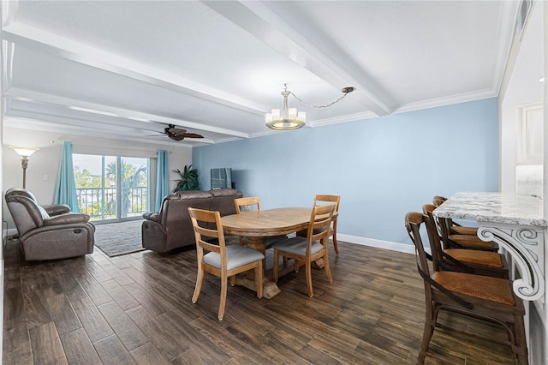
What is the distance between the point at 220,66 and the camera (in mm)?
2512

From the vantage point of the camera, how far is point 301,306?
88.3 inches

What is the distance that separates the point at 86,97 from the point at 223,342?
12.1 ft

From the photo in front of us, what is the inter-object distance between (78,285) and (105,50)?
2.47 metres

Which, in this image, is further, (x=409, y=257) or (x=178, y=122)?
(x=178, y=122)

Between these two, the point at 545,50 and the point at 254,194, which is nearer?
the point at 545,50

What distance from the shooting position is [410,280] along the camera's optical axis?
9.05ft

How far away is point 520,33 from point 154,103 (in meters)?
4.13

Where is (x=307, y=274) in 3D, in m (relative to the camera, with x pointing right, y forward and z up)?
(0.34, 2.43, -0.93)

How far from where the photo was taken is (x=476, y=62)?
2.43 metres

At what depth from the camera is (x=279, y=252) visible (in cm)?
272

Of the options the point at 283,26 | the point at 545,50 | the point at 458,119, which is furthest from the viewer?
the point at 458,119

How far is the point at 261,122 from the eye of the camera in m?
4.99

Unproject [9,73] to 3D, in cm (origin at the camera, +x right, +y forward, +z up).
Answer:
(-286, 259, 118)

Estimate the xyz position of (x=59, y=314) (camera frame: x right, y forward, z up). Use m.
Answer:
(-1.86, 2.08, -1.15)

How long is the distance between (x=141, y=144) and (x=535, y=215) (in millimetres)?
7799

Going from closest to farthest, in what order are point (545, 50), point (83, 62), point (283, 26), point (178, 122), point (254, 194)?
point (545, 50)
point (283, 26)
point (83, 62)
point (178, 122)
point (254, 194)

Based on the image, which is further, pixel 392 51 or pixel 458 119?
pixel 458 119

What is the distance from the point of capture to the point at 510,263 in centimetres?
173

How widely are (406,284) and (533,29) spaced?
2394 millimetres

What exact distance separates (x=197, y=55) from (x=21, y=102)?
348 cm

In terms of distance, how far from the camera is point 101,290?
2.55m

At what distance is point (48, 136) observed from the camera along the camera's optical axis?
5.41 meters
